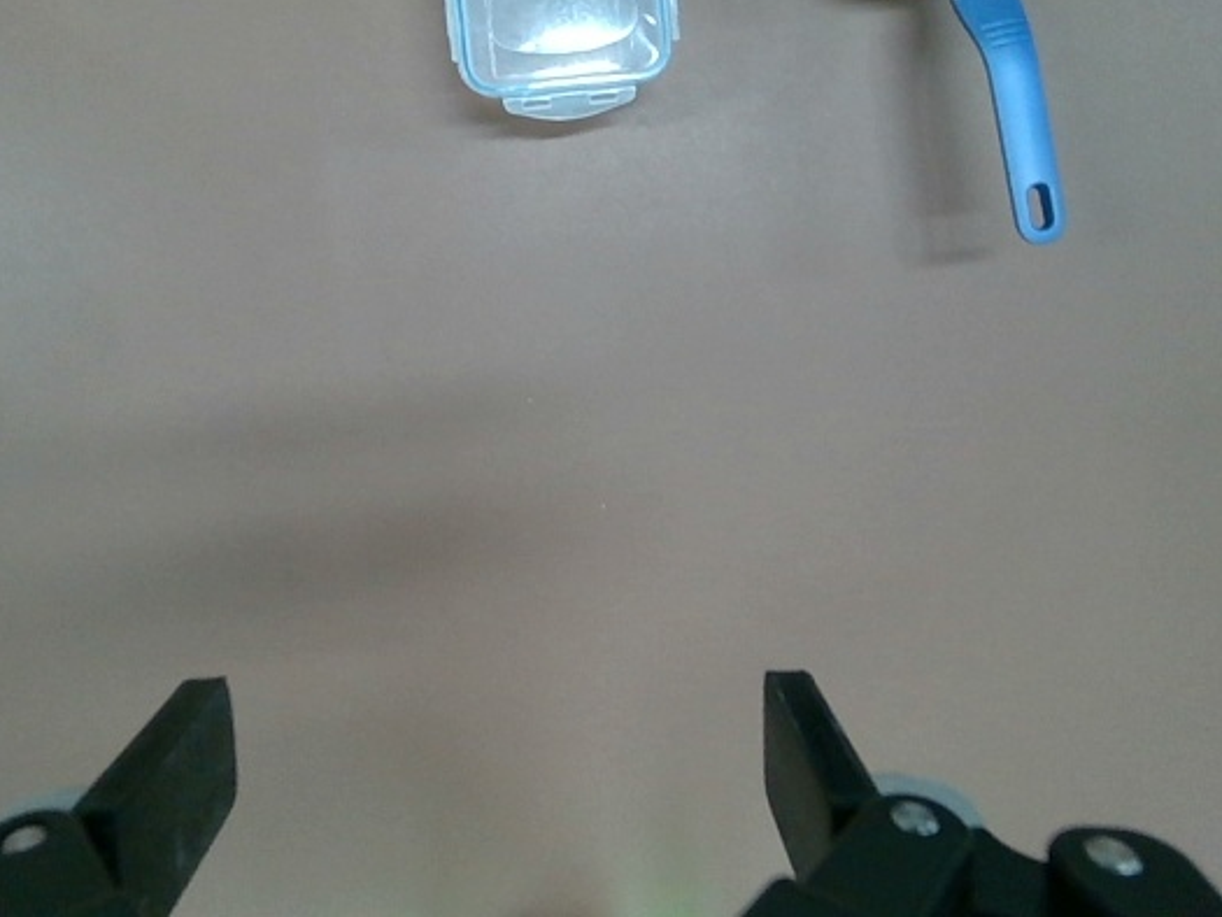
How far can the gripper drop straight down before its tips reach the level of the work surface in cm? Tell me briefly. The tips are 47.7 cm up.
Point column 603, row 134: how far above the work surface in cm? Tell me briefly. Its height is 0.0 cm.
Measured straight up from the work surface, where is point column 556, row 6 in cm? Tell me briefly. It's 5.7 cm up.
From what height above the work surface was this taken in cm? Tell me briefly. The camera is at 63.2 cm.
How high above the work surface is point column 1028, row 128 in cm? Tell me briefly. Its height is 9.6 cm.
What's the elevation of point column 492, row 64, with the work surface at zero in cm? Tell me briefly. It's 6.0 cm up.
